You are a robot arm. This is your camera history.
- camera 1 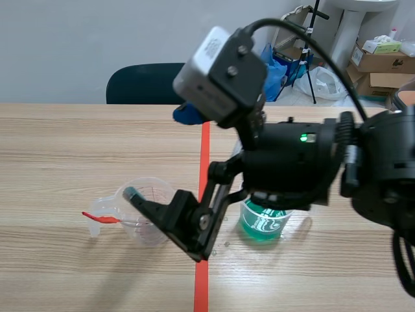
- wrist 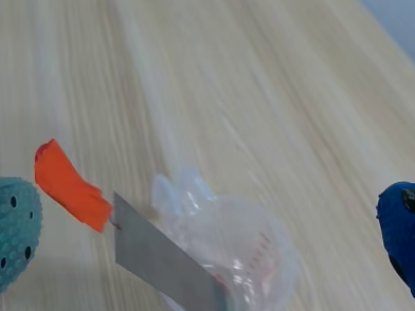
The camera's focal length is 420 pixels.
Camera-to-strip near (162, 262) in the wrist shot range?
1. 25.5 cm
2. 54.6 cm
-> 1
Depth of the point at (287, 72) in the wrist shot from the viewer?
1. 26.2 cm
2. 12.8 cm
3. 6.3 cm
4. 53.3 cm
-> 4
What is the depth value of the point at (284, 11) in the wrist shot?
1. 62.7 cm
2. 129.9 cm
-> 1
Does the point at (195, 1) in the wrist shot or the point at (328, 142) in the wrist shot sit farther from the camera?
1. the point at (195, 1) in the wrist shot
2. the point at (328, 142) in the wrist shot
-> 1
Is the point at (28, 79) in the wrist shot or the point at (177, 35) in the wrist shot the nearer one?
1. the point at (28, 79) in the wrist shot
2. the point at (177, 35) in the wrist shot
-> 1
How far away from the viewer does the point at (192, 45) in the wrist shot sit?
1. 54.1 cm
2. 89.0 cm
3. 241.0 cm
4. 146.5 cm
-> 1
